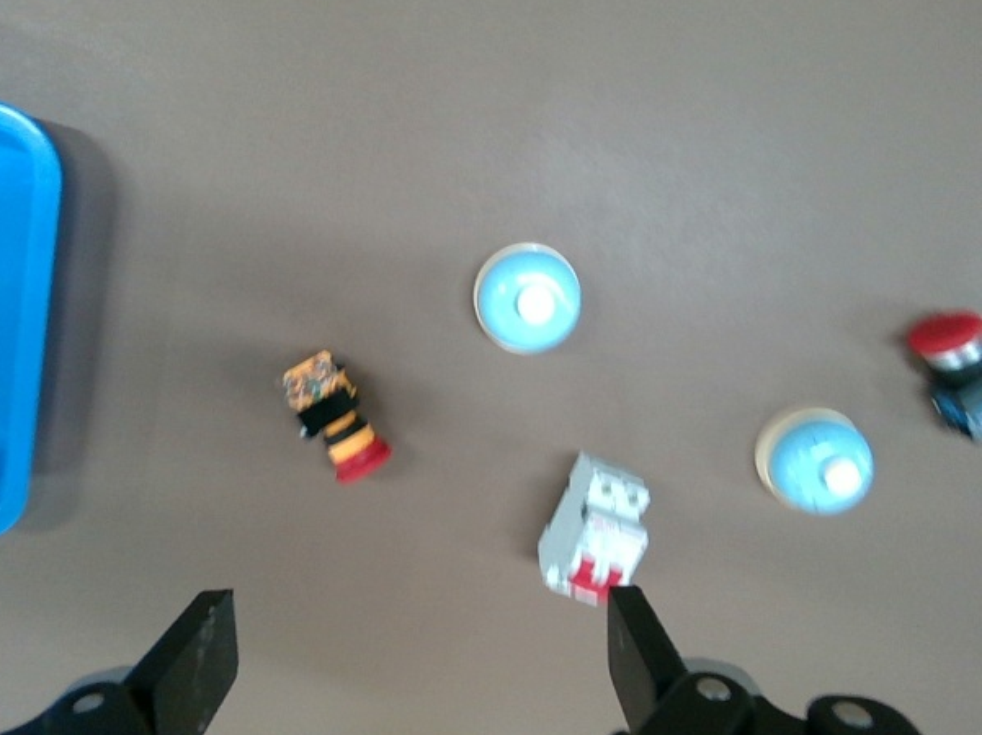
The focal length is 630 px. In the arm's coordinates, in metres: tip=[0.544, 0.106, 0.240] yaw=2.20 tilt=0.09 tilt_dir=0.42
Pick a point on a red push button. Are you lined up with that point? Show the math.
Red push button: at (946, 345)
Where the gripper would land: (448, 385)
Error right in the image ~ 0.292 m
Error up in the image ~ 0.027 m
Image right, in the arm's axes = (cos(yaw), sin(yaw)) = (cos(2.20), sin(2.20)) = (-0.589, 0.808)
Image up, in the arm's axes = (-sin(yaw), cos(yaw)) = (-0.808, -0.589)
Move = error right * image right + error up * image up = 0.292 * (-0.589, 0.808) + 0.027 * (-0.808, -0.589) = (-0.194, 0.220) m
Target = tip + move = (0.544, 0.106) + (-0.194, 0.220) = (0.350, 0.326) m
Distance to move = sqrt((-0.194)**2 + 0.220**2) = 0.293 m
Lined up (within 0.02 m)? 0.293 >= 0.02, so no
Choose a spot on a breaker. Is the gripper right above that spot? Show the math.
Breaker: at (593, 528)
Where the gripper would land: (448, 385)
Error right in the image ~ 0.082 m
Error up in the image ~ -0.069 m
Image right, in the arm's axes = (cos(yaw), sin(yaw)) = (cos(2.20), sin(2.20)) = (-0.589, 0.808)
Image up, in the arm's axes = (-sin(yaw), cos(yaw)) = (-0.808, -0.589)
Move = error right * image right + error up * image up = 0.082 * (-0.589, 0.808) + (-0.069) * (-0.808, -0.589) = (0.007, 0.107) m
Target = tip + move = (0.544, 0.106) + (0.007, 0.107) = (0.551, 0.213) m
Distance to move = sqrt(0.007**2 + 0.107**2) = 0.107 m
Lined up (within 0.02 m)? 0.107 >= 0.02, so no
